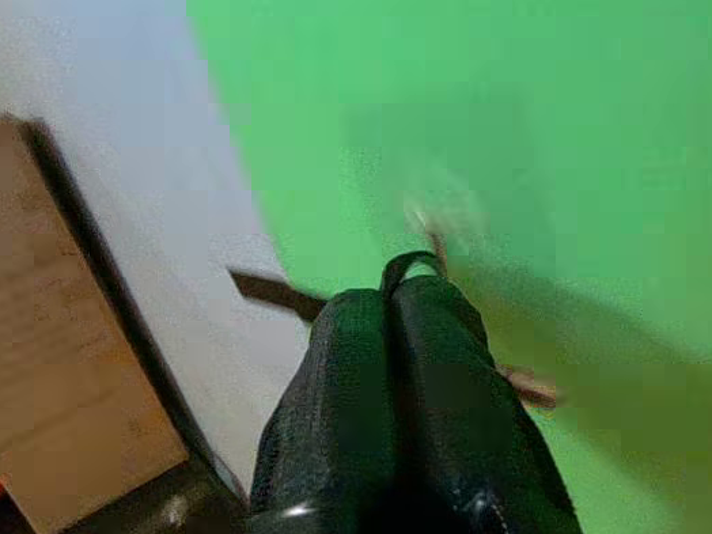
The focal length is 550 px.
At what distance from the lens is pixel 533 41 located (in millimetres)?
83

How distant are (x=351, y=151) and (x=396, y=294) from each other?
0.046m

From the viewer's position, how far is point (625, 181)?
0.271 ft

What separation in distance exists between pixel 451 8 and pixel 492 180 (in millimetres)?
31

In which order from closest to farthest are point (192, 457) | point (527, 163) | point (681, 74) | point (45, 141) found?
point (681, 74)
point (527, 163)
point (45, 141)
point (192, 457)

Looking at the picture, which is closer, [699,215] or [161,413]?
[699,215]

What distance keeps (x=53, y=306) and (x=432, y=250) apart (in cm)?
49.6

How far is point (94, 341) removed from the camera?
536 mm

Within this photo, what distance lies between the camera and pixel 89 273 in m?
0.524

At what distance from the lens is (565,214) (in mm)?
93

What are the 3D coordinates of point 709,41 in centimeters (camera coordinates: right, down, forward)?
(4.2, -2.7, 6.6)

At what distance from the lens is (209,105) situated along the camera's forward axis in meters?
0.195

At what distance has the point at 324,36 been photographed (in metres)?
0.122

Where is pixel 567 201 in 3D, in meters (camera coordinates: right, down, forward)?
(0.035, -0.011, 0.092)

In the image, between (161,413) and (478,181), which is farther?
(161,413)

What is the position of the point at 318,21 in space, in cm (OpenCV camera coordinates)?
(-0.8, -5.5, 12.0)

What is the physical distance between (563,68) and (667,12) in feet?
0.052

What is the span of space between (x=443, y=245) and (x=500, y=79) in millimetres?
41

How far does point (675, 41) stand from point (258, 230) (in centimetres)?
16.2

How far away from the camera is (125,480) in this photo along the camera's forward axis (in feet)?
1.892

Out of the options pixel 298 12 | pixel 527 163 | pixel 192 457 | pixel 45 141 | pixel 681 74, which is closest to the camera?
pixel 681 74

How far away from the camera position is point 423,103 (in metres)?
0.107

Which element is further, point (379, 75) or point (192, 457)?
point (192, 457)
